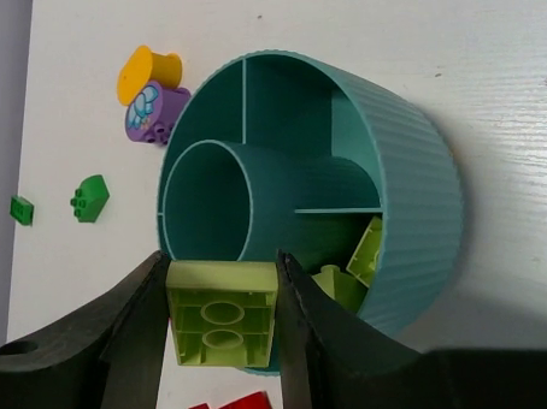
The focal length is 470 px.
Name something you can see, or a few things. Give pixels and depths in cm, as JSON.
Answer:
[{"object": "round teal dish", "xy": [425, 193], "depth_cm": 19.3}, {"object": "lime green lego", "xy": [221, 302], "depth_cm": 14.1}]

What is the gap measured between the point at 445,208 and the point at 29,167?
0.651 metres

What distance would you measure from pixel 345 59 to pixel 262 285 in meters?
0.204

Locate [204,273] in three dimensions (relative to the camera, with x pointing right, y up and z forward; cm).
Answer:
(-2.1, -2.1, 13.9)

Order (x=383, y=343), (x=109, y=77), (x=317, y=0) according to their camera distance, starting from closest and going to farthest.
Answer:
1. (x=383, y=343)
2. (x=317, y=0)
3. (x=109, y=77)

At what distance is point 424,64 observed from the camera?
0.264 m

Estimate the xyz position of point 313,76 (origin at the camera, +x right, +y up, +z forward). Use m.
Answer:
(0.020, 0.065, 0.242)

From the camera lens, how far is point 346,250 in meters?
0.231

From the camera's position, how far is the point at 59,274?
59.7 centimetres

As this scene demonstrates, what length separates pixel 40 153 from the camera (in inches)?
25.75

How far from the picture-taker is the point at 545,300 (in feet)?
0.722

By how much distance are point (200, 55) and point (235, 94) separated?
173 mm

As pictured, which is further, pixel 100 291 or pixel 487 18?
pixel 100 291

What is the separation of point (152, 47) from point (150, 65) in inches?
2.65

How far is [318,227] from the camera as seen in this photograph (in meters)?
0.210

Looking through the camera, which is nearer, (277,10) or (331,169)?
(331,169)

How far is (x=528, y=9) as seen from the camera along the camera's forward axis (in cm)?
22.9

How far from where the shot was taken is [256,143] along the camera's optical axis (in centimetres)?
22.4
